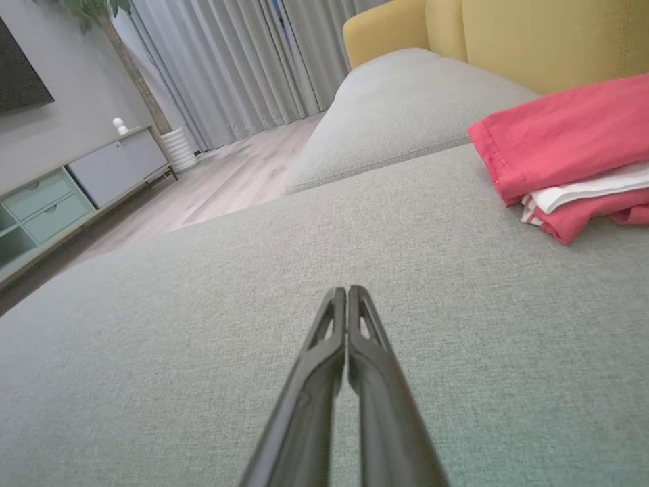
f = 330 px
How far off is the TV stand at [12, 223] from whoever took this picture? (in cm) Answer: 179.4 cm
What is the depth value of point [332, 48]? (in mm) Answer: 3339 mm
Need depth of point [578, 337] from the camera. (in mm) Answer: 155 mm
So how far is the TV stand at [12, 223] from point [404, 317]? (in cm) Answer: 232.6 cm
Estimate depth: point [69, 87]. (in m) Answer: 2.657 m
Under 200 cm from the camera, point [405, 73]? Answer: yes
